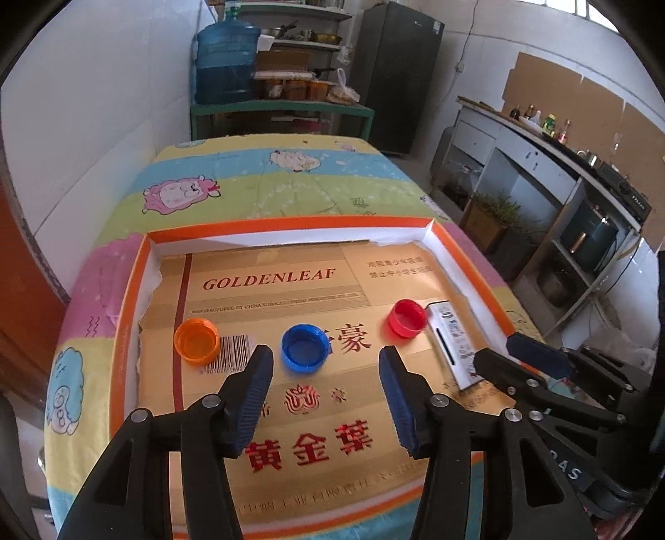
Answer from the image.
What's the depth to the surface at [357, 84]? Give it in m.
=> About 1.660m
Need the closer of the white cartoon-printed flat case @ [452, 344] and the shallow orange-rimmed box @ [290, 227] to the camera.
=> The white cartoon-printed flat case
How much distance separates the camera from the surface at [310, 117]? Give it in m.
=> About 1.577m
I'd like the distance from the camera to the surface at [300, 83]. Give it in m.
=> About 0.865m
